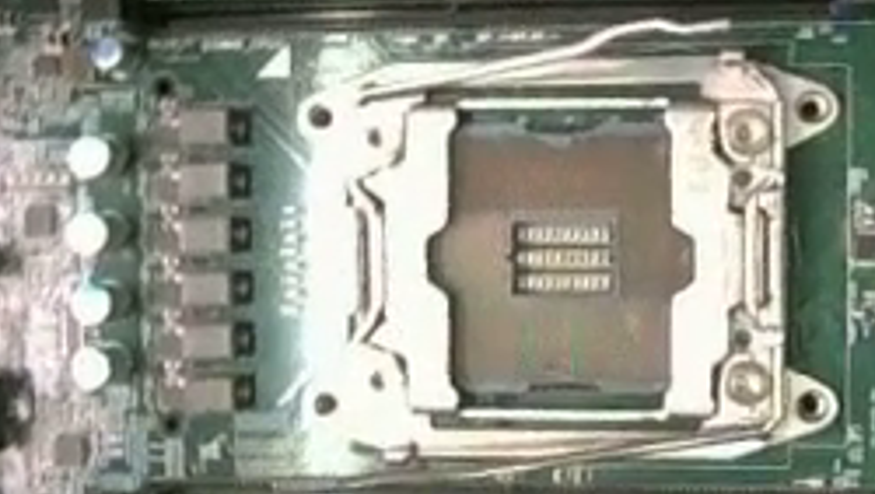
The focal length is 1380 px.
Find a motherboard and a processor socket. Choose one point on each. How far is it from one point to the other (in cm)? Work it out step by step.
Motherboard: at (463, 285), depth ≈ 26.6 cm
Processor socket: at (547, 239), depth ≈ 26.4 cm
Offset across the image ≈ 1.8 cm
Depth offset = 26.6 − 26.4 = 0.2 cm
Total distance = √(offset across the image² + depth offset²) = √(1.8² + 0.2²) = 1.8 cm
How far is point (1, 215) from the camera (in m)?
0.28
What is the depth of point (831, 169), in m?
0.26
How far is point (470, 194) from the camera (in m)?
0.27
